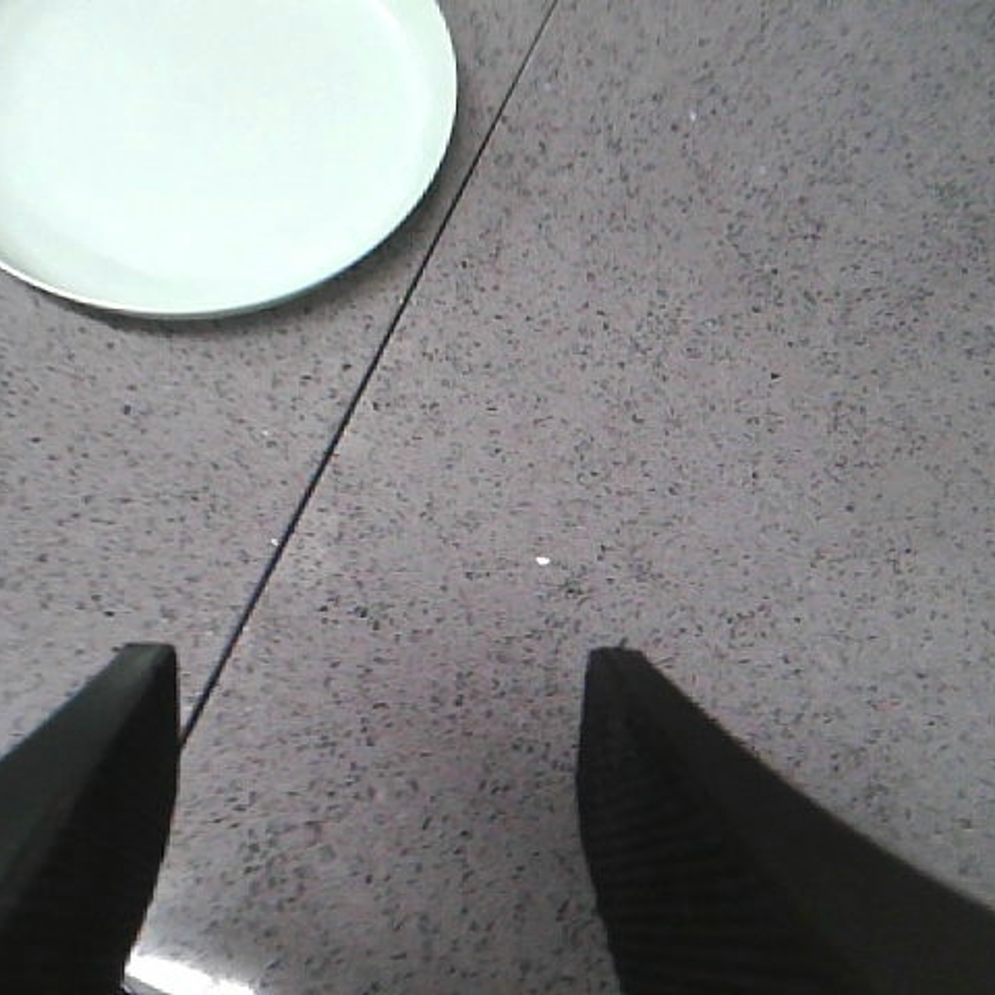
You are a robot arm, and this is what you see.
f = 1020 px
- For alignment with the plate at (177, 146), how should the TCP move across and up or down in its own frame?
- Left: 0.071m, up: 0.044m.
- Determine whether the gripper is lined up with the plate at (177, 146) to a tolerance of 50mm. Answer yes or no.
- No.
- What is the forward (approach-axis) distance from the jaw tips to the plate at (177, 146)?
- 0.275m.
